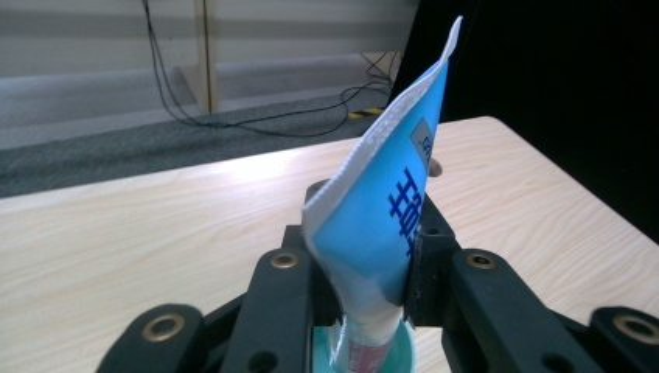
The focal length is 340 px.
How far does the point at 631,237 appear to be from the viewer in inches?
19.32

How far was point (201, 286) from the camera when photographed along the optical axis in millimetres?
307

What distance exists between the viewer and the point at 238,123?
1.488 m

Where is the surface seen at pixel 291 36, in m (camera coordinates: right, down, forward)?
(-0.161, -0.654, 1.469)

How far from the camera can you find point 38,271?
11.34 inches

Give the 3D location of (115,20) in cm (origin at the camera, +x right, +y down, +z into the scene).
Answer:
(-68.7, -53.4, 107.9)

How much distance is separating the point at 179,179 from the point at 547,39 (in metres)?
1.210

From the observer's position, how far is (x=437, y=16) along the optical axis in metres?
1.247

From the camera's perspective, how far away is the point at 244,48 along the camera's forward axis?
1387 millimetres

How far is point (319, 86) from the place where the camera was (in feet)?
6.070

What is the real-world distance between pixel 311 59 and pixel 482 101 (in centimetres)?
108.0

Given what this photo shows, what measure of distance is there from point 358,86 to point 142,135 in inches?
46.67

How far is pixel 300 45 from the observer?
5.022 feet

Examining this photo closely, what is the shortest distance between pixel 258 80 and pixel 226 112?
0.343 meters

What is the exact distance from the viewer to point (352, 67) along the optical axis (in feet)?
6.831

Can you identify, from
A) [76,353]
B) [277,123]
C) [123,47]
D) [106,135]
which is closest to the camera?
[76,353]

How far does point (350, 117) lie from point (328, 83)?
0.304 meters

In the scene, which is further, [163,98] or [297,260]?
[163,98]

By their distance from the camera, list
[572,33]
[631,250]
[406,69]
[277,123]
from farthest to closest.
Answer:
[277,123] → [406,69] → [572,33] → [631,250]

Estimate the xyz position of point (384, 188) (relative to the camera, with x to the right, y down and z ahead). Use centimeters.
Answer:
(1.2, 0.1, 7.1)

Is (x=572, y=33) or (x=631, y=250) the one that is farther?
(x=572, y=33)

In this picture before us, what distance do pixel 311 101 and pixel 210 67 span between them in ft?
1.832

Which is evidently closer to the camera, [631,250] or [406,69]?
[631,250]
